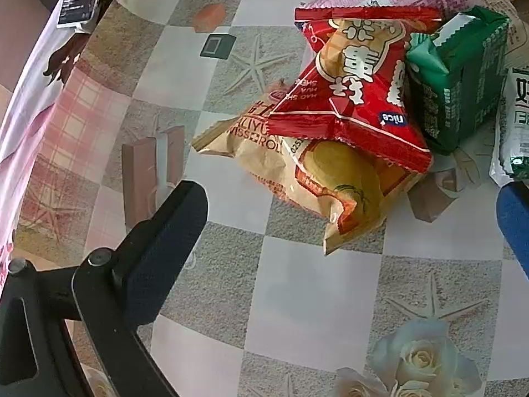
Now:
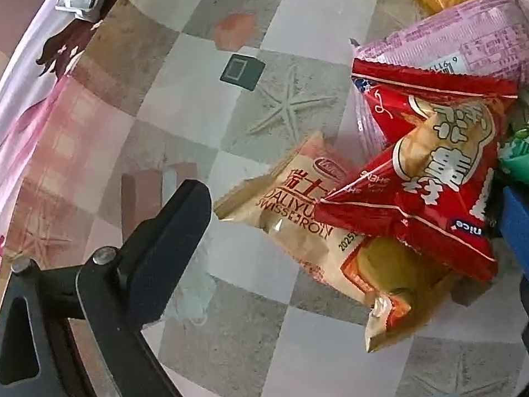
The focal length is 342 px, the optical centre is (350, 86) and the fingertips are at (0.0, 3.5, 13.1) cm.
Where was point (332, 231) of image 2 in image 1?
[283, 141]
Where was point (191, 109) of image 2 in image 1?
[177, 84]
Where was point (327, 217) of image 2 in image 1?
[277, 127]
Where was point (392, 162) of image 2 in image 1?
[316, 67]
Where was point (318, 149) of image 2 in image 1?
[275, 87]
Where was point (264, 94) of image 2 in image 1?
[236, 61]
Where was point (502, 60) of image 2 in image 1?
out of view
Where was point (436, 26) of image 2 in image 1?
out of view
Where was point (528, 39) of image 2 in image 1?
out of view
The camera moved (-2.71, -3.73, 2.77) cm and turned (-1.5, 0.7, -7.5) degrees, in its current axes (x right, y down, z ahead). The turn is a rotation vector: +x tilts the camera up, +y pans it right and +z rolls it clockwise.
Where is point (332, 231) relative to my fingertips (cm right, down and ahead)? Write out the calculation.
Match in image 1: (283, 141)
Lens distortion: too large to triangulate
Depth ≈ 11.9 cm
Right of the camera ≈ -0.7 cm
Down from the camera ≈ 5.4 cm
Offset = (right, down, depth) - fingertips = (-0.7, 5.4, 11.9) - (0.0, 3.5, 13.1) = (-0.7, 1.9, -1.2) cm
Between the fingers? maybe
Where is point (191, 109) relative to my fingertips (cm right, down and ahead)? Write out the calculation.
Match in image 1: (177, 84)
Lens distortion: too large to triangulate
Depth ≈ 18.7 cm
Right of the camera ≈ -9.4 cm
Down from the camera ≈ 1.4 cm
Offset = (right, down, depth) - fingertips = (-9.4, 1.4, 18.7) - (0.0, 3.5, 13.1) = (-9.4, -2.1, 5.6) cm
Between the fingers? no
